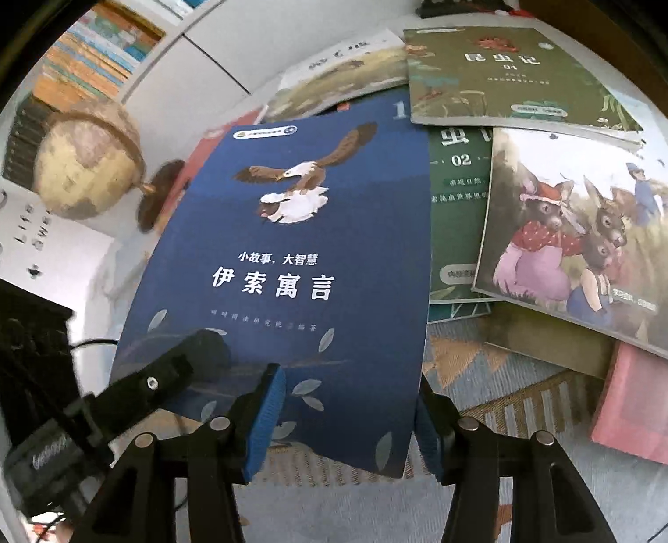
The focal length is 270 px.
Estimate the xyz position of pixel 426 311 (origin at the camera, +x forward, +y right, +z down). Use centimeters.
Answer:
(10.8, 3.9, 1.6)

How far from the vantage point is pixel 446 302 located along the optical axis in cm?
11.4

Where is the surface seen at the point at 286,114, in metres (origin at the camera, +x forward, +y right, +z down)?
(0.223, -0.045, -0.150)

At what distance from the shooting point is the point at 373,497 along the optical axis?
10.9 centimetres

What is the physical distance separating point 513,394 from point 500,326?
3.5 cm

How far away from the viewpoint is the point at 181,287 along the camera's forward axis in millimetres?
139

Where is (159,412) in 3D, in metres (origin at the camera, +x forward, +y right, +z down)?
(0.220, -0.194, 0.148)

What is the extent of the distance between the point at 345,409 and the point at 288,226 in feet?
0.322

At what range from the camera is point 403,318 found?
0.360ft

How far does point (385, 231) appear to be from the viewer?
12.9 cm

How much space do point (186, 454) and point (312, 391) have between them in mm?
61

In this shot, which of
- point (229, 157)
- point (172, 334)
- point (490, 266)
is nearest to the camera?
point (490, 266)

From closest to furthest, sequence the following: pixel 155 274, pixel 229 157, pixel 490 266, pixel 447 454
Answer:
pixel 447 454 → pixel 490 266 → pixel 155 274 → pixel 229 157

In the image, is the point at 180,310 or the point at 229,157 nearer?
the point at 180,310

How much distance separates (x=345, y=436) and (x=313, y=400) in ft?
0.069

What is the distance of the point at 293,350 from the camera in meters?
0.116

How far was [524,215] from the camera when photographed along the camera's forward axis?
99 mm

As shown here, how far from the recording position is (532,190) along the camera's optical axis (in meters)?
0.101

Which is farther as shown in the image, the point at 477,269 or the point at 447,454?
the point at 477,269

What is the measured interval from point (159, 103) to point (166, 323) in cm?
41.4

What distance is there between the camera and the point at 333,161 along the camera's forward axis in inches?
6.31

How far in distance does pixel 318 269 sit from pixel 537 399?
0.418ft

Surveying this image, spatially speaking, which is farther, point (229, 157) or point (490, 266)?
point (229, 157)
